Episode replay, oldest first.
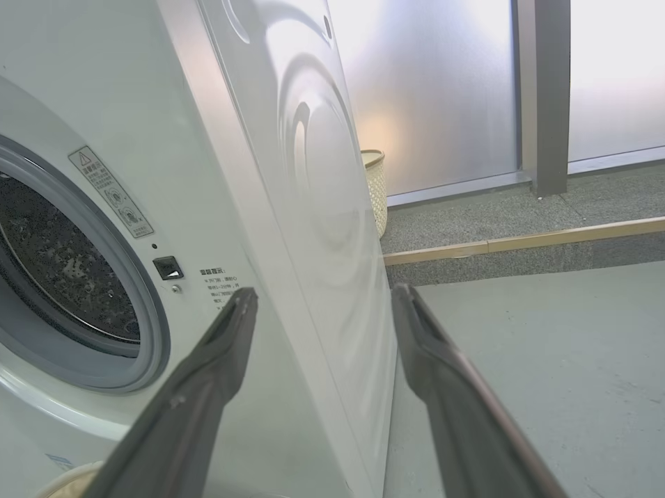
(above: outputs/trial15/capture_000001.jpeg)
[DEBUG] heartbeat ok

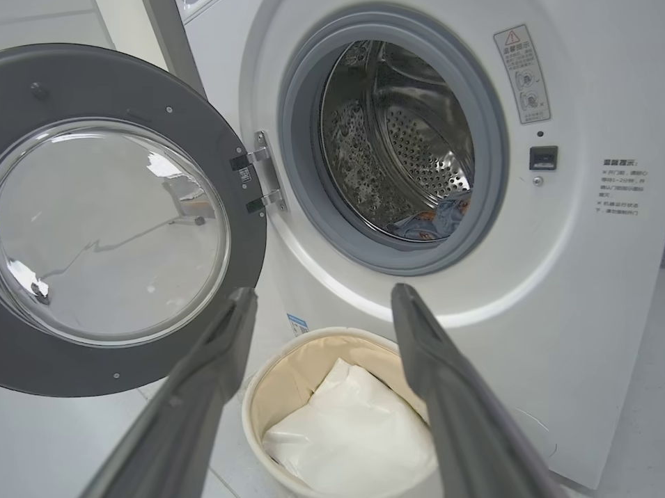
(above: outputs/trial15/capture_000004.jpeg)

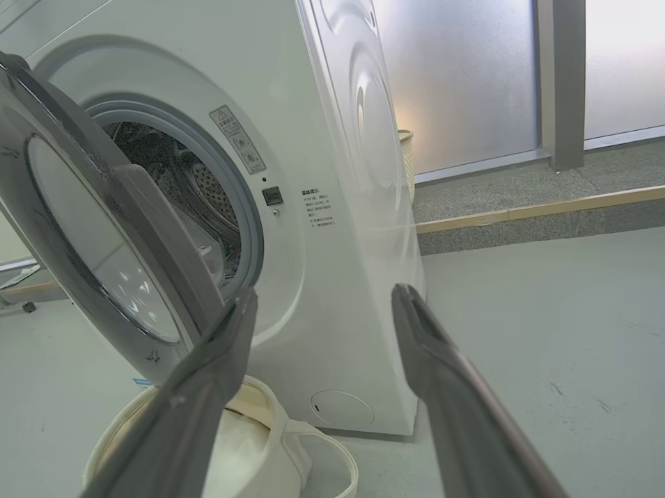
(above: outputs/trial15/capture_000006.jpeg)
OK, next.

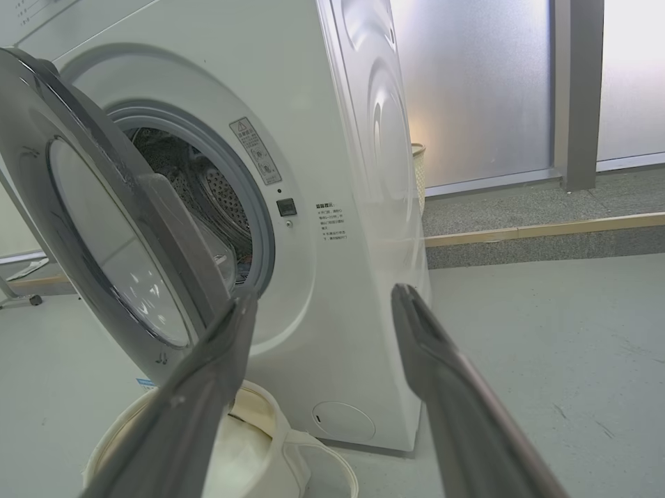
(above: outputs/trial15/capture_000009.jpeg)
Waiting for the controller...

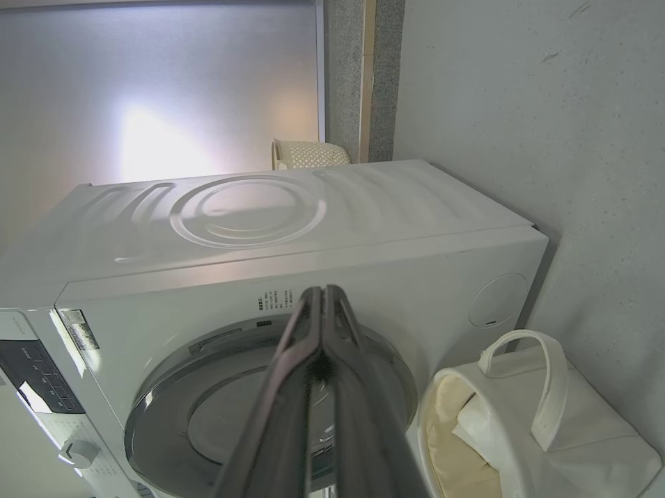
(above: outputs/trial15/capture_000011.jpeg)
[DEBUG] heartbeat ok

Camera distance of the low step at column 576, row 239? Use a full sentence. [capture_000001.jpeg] Measured from the camera, the low step at column 576, row 239 is 35.3 inches away.
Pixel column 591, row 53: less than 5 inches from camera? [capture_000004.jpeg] No.
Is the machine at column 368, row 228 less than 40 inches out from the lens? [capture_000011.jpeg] Yes.
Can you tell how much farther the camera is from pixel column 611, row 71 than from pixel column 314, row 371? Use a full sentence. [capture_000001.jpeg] Along the optical axis, pixel column 611, row 71 is offset behind pixel column 314, row 371 by 25.1 inches.
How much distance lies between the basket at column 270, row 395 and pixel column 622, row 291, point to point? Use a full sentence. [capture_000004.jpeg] The Euclidean distance from the basket at column 270, row 395 to pixel column 622, row 291 measures 19.3 inches.
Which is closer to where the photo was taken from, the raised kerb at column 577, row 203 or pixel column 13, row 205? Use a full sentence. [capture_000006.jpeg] Checking the raised kerb at column 577, row 203 against pixel column 13, row 205, the one with less depth is pixel column 13, row 205.
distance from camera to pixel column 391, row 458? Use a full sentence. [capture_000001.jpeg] The distance between the camera and pixel column 391, row 458 comes out to 24.0 inches.
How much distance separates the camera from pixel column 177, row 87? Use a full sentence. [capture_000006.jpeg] In camera coordinates, pixel column 177, row 87 has a depth of 15.5 inches.
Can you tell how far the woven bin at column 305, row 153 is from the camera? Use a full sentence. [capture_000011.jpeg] The range from the camera to the woven bin at column 305, row 153 is 44.6 inches.
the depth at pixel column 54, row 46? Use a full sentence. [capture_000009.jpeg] Pixel column 54, row 46 has a depth from the camera of 16.2 inches.
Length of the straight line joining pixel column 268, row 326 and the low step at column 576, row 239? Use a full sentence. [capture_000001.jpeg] Pixel column 268, row 326 and the low step at column 576, row 239 are 36.2 inches apart.
